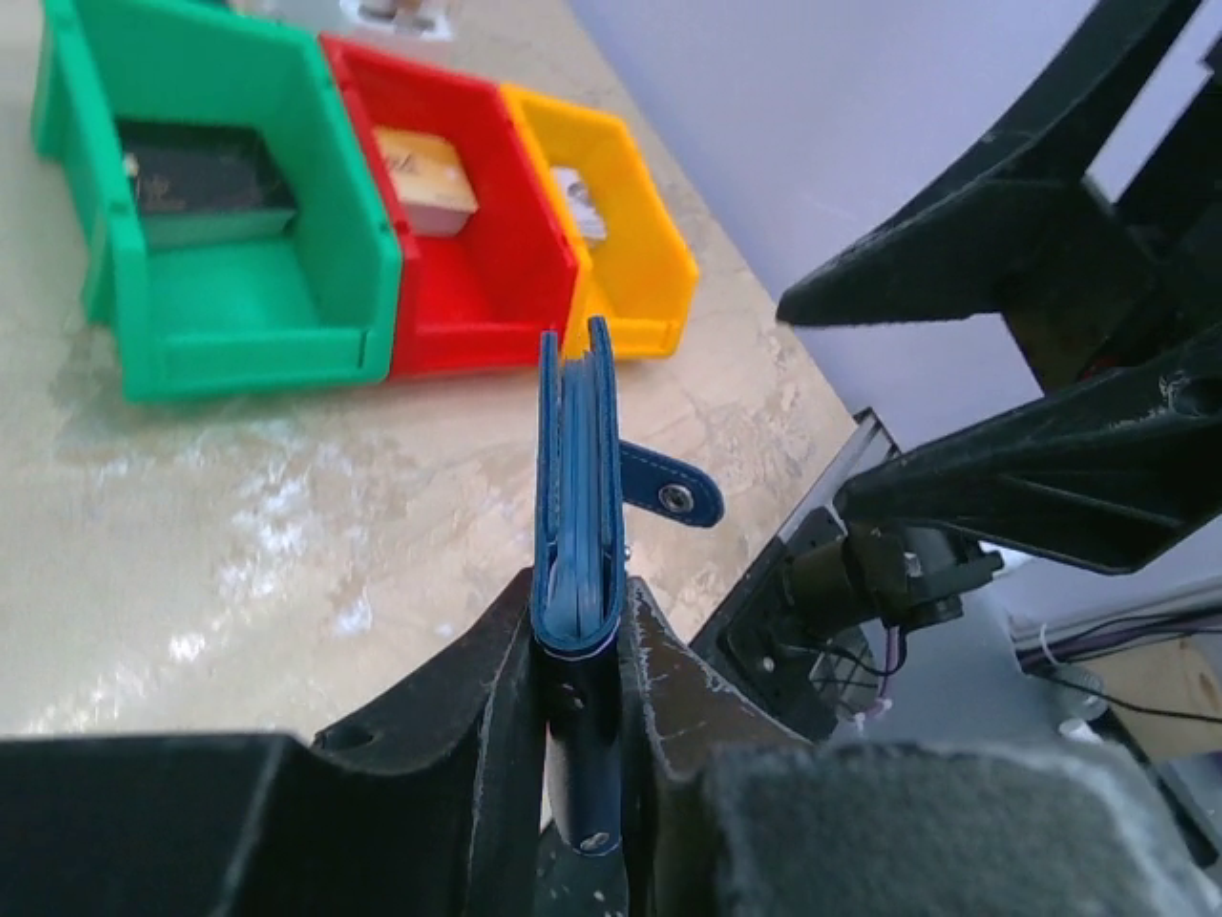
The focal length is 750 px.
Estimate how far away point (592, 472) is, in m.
0.126
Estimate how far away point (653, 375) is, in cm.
58.5
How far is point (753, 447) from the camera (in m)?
0.633
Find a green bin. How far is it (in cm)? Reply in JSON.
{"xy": [291, 310], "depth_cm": 39.7}
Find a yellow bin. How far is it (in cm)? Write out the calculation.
Location: (638, 276)
Edge pixels: (582, 108), (641, 357)
Size in pixels = √((641 − 582)² + (357 − 108)²) = 256 px
Real size ≈ 18.2 cm
Depth = focal length × real size / size in pixels = 750 × 18.2 / 256 = 53.3 cm
